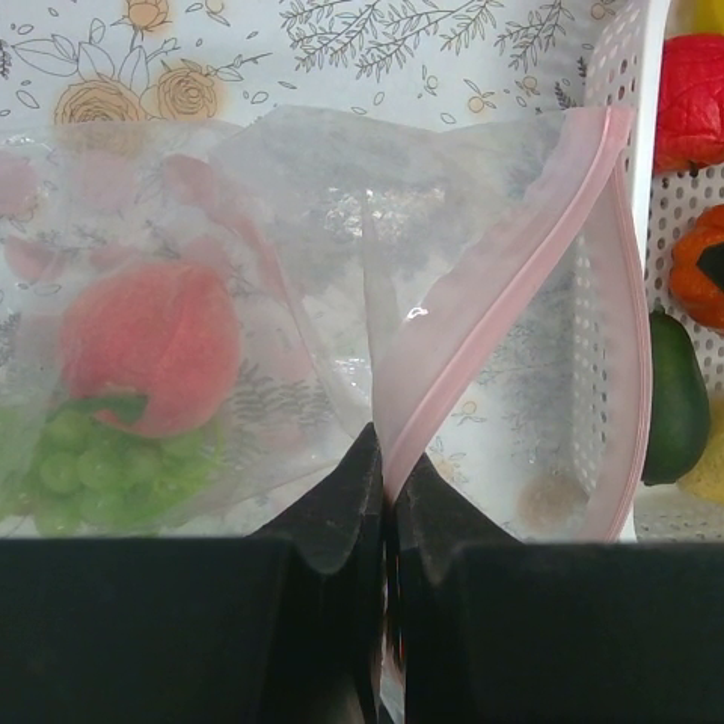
Is the pink fruit at pixel (154, 331)'s width bigger than 0.1 m? Return a boolean. False
